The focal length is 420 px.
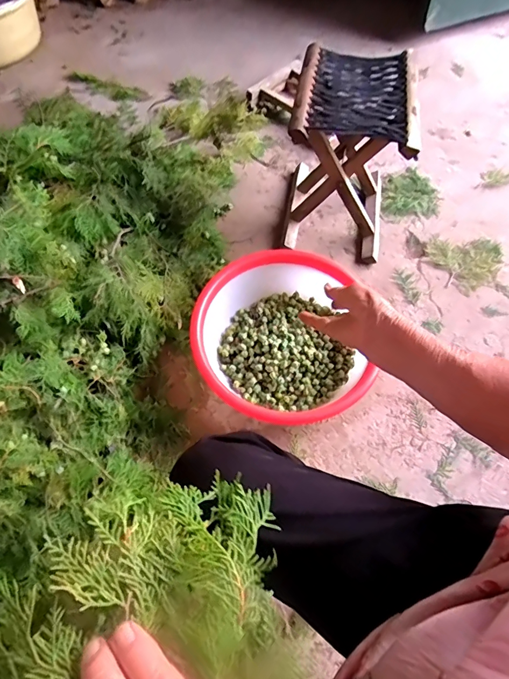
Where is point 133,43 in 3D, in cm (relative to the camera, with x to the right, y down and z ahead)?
(-42.8, -105.0, 147.9)

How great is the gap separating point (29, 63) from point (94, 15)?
12.68 inches

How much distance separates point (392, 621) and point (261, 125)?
130.6 cm

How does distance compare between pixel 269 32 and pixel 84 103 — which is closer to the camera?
pixel 84 103

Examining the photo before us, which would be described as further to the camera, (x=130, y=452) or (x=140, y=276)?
(x=140, y=276)

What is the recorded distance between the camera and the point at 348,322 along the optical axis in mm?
470

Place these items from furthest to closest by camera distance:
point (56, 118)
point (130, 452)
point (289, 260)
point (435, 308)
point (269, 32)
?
point (269, 32) → point (56, 118) → point (435, 308) → point (289, 260) → point (130, 452)

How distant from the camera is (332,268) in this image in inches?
34.17

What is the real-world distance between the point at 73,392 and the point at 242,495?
0.555 meters

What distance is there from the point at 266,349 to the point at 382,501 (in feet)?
1.658

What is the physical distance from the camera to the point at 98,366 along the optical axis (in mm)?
808

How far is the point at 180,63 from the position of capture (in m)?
1.444

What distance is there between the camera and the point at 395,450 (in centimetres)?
81.3

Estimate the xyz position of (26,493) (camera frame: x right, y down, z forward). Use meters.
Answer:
(-0.361, 0.243, 0.659)

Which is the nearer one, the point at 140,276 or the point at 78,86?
the point at 140,276

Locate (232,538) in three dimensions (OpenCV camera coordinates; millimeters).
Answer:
(-14, 127, 267)

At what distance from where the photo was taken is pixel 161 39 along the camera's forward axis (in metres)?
1.507

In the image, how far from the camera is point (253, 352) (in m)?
0.866

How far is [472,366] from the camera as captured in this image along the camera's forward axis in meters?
0.378

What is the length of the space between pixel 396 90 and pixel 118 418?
84.8 centimetres

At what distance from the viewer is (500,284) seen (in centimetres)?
98.7

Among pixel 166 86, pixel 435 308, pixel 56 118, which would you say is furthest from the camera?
pixel 166 86

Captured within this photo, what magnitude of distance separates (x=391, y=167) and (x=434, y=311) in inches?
19.35
